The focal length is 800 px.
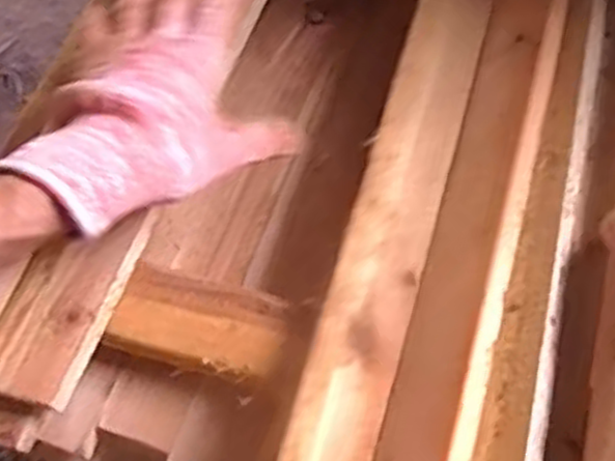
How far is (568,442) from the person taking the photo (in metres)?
0.448

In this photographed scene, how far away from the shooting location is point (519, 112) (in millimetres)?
505

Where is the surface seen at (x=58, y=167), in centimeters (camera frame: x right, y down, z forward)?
(-12.0, -3.1, 40.4)

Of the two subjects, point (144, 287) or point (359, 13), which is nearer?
point (144, 287)

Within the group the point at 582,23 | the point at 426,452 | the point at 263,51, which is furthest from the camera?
the point at 263,51

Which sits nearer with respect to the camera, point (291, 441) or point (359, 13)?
point (291, 441)

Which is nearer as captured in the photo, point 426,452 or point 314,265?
point 426,452

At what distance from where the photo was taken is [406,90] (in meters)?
0.539

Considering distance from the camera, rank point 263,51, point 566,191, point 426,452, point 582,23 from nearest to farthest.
point 426,452, point 566,191, point 582,23, point 263,51

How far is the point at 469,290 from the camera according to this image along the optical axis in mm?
468

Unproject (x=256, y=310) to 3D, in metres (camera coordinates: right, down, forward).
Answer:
(-0.032, 0.051, 0.515)

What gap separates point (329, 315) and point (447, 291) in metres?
0.073

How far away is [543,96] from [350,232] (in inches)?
6.16

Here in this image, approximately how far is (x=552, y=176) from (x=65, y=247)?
11.78 inches

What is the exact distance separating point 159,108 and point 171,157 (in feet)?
0.085

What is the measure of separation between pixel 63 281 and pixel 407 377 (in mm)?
210

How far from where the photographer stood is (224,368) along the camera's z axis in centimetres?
49.6

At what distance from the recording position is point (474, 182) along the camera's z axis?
0.501m

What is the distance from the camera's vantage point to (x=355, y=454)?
0.449 metres

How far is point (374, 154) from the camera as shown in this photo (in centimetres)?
51.8

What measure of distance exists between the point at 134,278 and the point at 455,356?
0.687 ft

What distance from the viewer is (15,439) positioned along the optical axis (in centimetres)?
47.4

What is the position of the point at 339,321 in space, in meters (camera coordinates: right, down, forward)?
(0.019, 0.054, 0.473)
